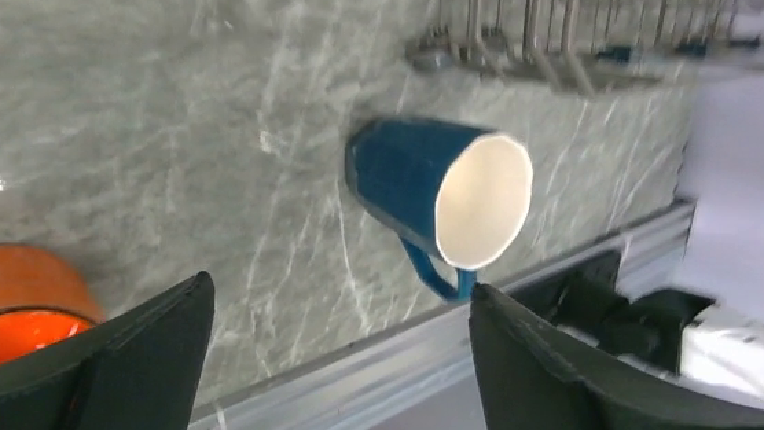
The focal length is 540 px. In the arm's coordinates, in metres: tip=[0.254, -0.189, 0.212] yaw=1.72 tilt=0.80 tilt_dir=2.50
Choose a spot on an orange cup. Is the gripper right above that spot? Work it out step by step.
Orange cup: at (2, 300)
Going straight down, the gripper lands at: (143, 155)
Offset right in the image ≈ -0.080 m
Offset up in the image ≈ -0.036 m
Image right, in the arm's axes = (cos(yaw), sin(yaw)) = (cos(1.72), sin(1.72)) = (-0.149, 0.989)
Image up, in the arm's axes = (-sin(yaw), cos(yaw)) = (-0.989, -0.149)
Move = offset right × image right + offset up × image up = -0.080 × (-0.149, 0.989) + (-0.036) × (-0.989, -0.149) = (0.048, -0.074) m
Goal = tip + move = (0.254, -0.189) + (0.048, -0.074) = (0.302, -0.263) m
Length of the move = √(0.048² + (-0.074)²) = 0.088 m
Lined up (within 0.02 m)? 0.088 ≥ 0.02, so no
